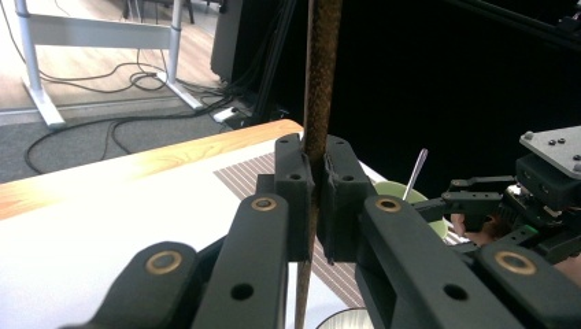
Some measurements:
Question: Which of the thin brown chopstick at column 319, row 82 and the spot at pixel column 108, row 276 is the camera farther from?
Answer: spot at pixel column 108, row 276

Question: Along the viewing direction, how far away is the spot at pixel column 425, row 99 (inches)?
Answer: 51.1

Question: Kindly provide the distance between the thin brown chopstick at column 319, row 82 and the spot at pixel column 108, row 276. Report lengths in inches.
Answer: 12.7

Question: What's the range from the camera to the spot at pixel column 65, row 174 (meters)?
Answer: 0.409

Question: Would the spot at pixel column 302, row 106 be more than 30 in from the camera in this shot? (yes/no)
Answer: Yes.

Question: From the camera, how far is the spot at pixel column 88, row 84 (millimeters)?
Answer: 1772

